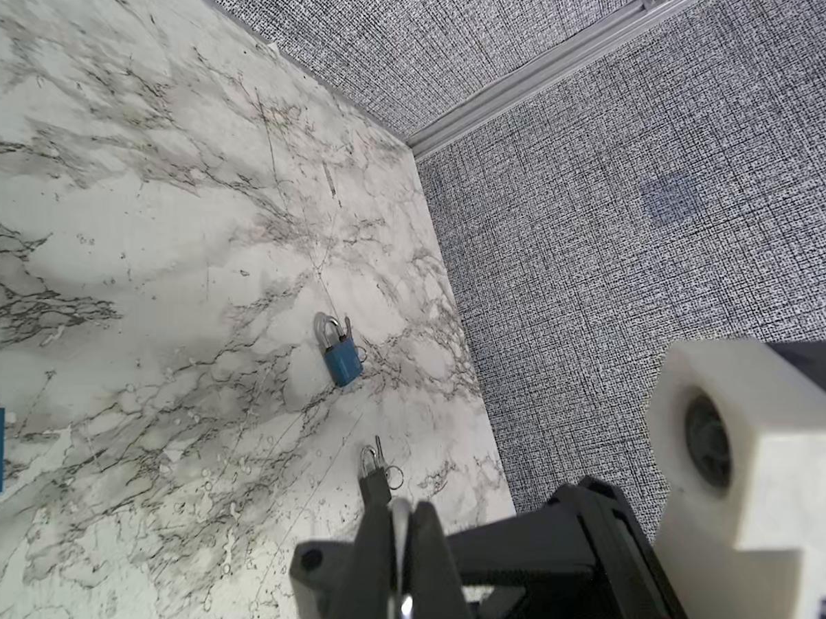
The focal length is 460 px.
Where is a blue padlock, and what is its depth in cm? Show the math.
Pixel: (337, 342)
Opposite edges: (330, 316), (349, 383)
Span in pixels = √((349 - 330)² + (383 - 316)²) = 70 px
Actual span ≈ 6.7 cm
Distance = focal length × actual span / span in pixels = 460 × 6.7 / 70 = 44.0 cm
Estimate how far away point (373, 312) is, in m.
0.538
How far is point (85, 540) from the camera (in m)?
0.231
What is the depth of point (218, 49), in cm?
46.3
